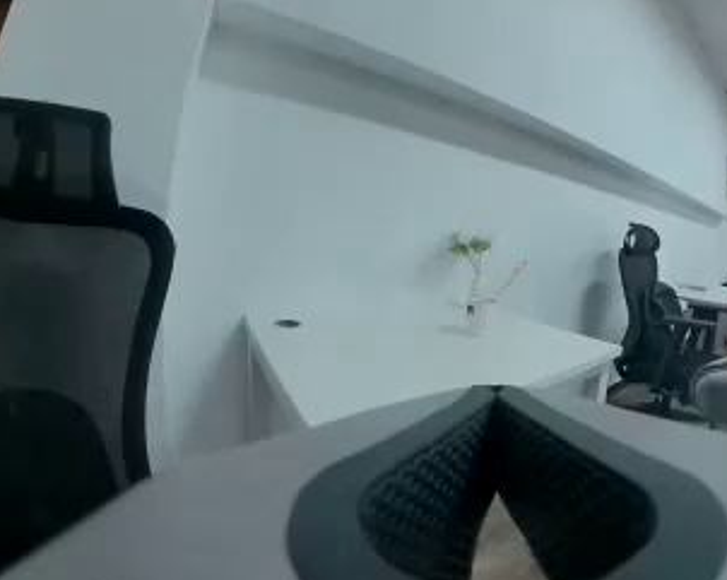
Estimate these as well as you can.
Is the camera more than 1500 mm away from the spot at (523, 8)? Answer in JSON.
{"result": false}
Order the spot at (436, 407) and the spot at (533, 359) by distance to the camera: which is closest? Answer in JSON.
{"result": "spot at (436, 407)"}
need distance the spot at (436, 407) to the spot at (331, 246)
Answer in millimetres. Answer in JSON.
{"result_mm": 957}
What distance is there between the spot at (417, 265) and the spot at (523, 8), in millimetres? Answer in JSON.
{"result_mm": 1002}
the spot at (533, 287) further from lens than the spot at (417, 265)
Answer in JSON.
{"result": true}
